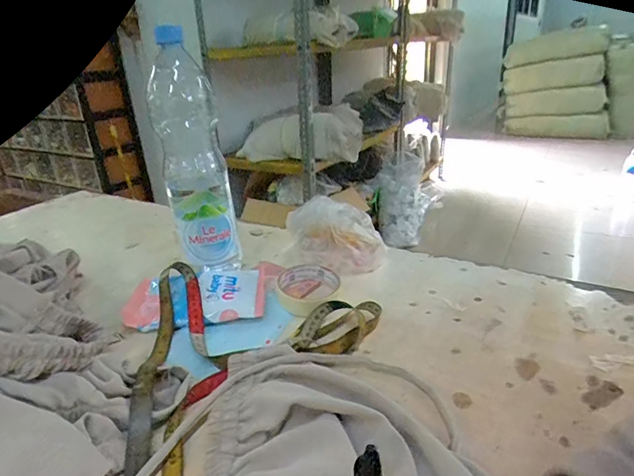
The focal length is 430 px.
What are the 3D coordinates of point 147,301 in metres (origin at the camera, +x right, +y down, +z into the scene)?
(-0.220, 0.082, 0.552)

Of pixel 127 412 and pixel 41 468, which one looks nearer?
pixel 41 468

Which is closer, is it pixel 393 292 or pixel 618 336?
pixel 618 336

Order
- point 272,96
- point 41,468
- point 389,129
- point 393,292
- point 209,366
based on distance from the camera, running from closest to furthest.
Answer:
point 41,468, point 209,366, point 393,292, point 272,96, point 389,129

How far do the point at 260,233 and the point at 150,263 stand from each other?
0.192 metres

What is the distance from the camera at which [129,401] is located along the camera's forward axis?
378mm

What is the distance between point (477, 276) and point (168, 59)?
19.14 inches

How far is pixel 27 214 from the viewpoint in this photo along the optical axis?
3.023 feet

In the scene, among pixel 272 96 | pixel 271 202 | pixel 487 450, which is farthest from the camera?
pixel 271 202

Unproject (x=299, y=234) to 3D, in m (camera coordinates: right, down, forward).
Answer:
(-0.027, -0.005, 0.659)

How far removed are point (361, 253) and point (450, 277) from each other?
0.419 feet

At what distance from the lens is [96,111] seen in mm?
1981

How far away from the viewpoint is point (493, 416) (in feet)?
1.235

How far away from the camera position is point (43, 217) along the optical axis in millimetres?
925

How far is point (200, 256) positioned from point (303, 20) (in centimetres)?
130.7

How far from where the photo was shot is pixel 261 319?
523 millimetres

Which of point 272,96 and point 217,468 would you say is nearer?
point 217,468

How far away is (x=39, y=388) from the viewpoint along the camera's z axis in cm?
38.1

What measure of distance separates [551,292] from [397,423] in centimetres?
30.9

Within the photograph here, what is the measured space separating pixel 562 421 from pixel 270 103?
1582mm

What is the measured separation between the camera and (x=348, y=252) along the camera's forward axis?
23.23 inches

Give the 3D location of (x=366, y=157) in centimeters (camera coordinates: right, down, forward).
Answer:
(26.5, -43.0, 226.0)

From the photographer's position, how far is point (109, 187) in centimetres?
212.4
